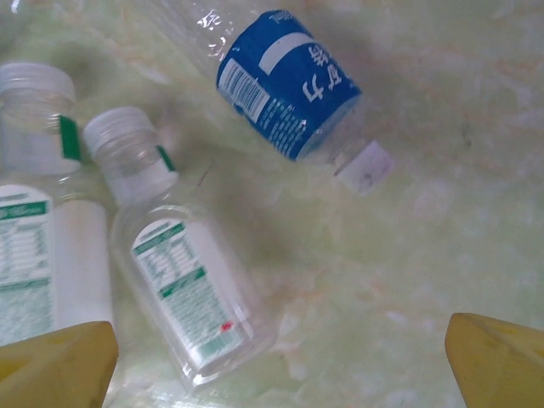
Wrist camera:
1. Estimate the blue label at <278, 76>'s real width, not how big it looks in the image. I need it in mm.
71
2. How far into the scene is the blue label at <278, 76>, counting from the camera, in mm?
175
